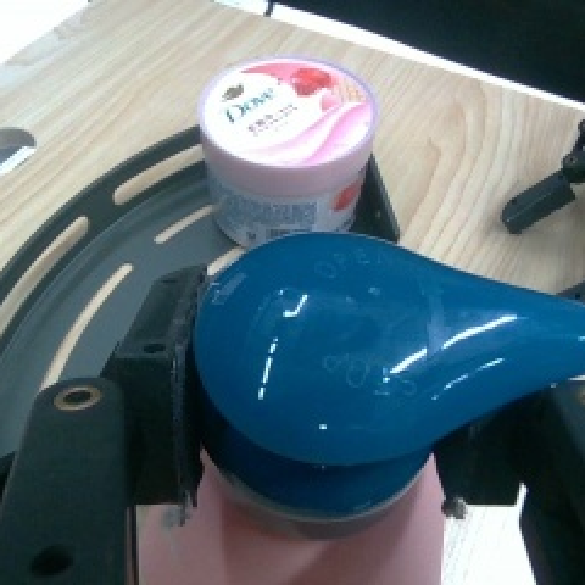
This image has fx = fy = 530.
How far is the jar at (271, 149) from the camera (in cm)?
27.4
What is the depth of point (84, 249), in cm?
31.4
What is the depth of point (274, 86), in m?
0.292
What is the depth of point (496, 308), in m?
0.077
